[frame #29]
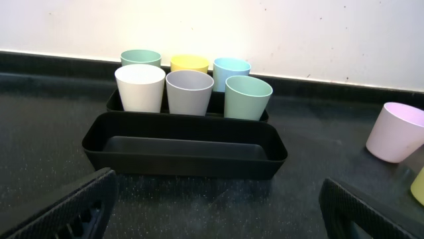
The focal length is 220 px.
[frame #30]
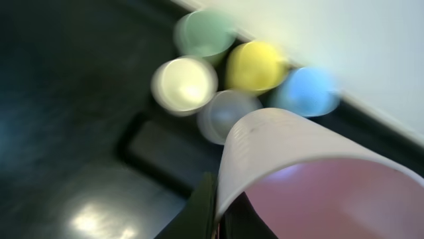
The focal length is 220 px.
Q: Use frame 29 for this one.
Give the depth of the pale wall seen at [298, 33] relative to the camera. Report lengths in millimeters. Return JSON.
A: {"estimate_mm": 456}
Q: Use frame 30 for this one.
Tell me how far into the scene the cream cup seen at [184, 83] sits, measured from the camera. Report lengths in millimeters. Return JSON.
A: {"estimate_mm": 299}
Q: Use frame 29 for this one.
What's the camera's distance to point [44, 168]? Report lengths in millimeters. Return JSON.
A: {"estimate_mm": 269}
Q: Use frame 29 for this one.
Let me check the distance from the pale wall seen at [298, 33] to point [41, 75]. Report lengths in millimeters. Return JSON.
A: {"estimate_mm": 567}
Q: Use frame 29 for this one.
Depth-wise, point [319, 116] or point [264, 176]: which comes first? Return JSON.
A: {"estimate": "point [264, 176]"}
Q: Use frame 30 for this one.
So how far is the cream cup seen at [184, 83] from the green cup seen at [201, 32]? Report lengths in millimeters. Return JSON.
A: {"estimate_mm": 86}
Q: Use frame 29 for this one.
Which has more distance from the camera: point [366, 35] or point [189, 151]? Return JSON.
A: {"estimate": "point [366, 35]"}
